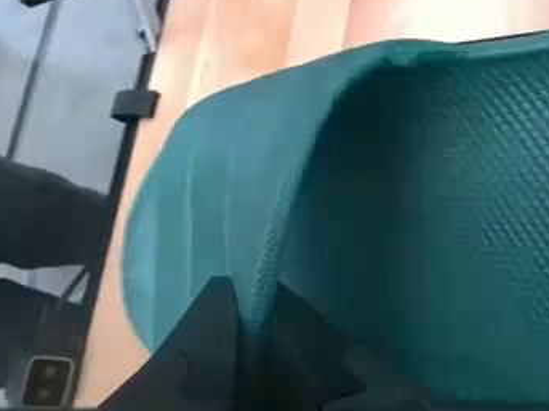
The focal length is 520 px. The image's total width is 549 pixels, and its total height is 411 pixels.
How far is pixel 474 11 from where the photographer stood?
33.0 centimetres

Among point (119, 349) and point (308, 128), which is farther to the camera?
point (119, 349)

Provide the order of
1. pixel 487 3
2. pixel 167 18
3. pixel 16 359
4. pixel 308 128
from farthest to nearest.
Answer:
1. pixel 167 18
2. pixel 16 359
3. pixel 487 3
4. pixel 308 128

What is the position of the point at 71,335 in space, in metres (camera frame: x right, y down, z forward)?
(-0.180, 0.115, 0.437)

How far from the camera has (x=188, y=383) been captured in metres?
0.06

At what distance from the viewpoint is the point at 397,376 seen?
6.8 centimetres

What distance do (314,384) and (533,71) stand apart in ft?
0.29

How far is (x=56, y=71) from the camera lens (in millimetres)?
2239

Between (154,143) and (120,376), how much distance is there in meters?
0.20

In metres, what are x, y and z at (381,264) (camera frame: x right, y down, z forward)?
(0.026, 0.015, 0.136)

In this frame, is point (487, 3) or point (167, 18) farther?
point (167, 18)

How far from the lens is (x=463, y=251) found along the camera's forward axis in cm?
12.9

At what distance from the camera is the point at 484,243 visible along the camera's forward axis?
0.417 ft

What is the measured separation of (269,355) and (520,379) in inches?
2.91

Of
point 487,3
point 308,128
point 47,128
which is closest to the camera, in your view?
point 308,128

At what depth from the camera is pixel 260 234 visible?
0.09 metres

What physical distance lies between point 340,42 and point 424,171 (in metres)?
0.27

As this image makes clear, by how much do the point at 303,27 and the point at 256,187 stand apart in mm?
328

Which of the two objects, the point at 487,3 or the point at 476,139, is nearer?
the point at 476,139

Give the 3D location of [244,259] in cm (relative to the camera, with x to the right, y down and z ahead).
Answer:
(-0.6, 1.0, 9.7)

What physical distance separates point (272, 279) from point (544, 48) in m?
0.08

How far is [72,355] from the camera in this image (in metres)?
0.43

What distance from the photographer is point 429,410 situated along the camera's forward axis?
4.3 centimetres
